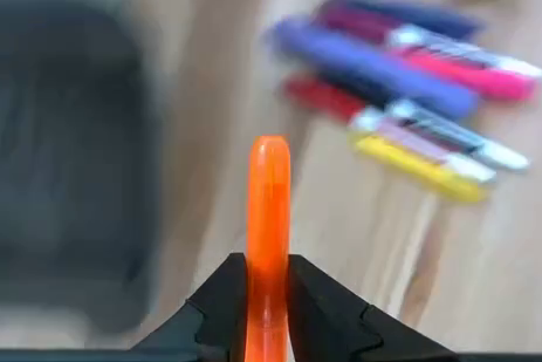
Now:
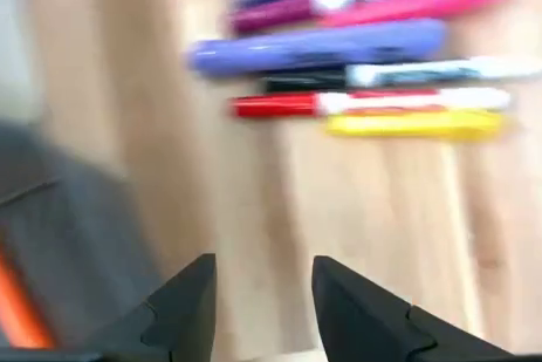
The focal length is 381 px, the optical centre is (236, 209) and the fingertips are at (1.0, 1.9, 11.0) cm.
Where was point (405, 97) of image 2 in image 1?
[424, 142]
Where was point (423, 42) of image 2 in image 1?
[459, 106]
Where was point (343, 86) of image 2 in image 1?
[383, 109]
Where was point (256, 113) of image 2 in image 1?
[303, 97]
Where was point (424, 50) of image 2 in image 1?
[457, 113]
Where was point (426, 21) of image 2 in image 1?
[470, 91]
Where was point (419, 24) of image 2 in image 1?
[465, 91]
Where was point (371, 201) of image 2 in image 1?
[356, 211]
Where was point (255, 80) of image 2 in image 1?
[315, 70]
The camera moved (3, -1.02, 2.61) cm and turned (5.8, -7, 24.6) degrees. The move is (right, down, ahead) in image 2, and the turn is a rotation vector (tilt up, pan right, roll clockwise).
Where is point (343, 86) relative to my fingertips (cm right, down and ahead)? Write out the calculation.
Same point in image 1: (383, 109)
Lens distortion: small
With the camera's turn undone = (383, 109) rotated by (-5.8, 7, -24.6) degrees = (383, 82)
Shift in x = 383 - 343 = 40 px
Pixels from centre = 383 - 236 = 147 px
Depth = (focal length × move right - pixels from centre × move ahead) / shift = (381 × 3 - 147 × 2.61) / 40 = (1143 - 383.67) / 40 = 759.33 / 40 = 19.0 cm
Right of the camera = (x - centre x) × depth / focal length = (343 - 236) × 19.0 / 381 = 5.3 cm
Down from the camera = (y - centre y) × depth / focal length = (86 - 209) × 19.0 / 381 = -6.1 cm
From the fingertips = (right, down, depth) - fingertips = (5.3, -6.1, 19.0) - (1.0, 1.9, 11.0) = (4.3, -8.0, 8.0) cm
Would closing now pinch that exact spot? no
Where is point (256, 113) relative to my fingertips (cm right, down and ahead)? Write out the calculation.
Same point in image 1: (303, 97)
Lens distortion: small
With the camera's turn undone = (303, 97) rotated by (-5.8, 7, -24.6) degrees = (303, 108)
Shift in x = 303 - 256 = 47 px
Pixels from centre = 303 - 236 = 67 px
Depth = (focal length × move right - pixels from centre × move ahead) / shift = (381 × 3 - 67 × 2.61) / 47 = (1143 - 174.87) / 47 = 968.13 / 47 = 20.6 cm
Right of the camera = (x - centre x) × depth / focal length = (256 - 236) × 20.6 / 381 = 1.1 cm
Down from the camera = (y - centre y) × depth / focal length = (113 - 209) × 20.6 / 381 = -5.2 cm
From the fingertips = (right, down, depth) - fingertips = (1.1, -5.2, 20.6) - (1.0, 1.9, 11.0) = (0.1, -7.1, 9.6) cm
Would closing now pinch that exact spot? no
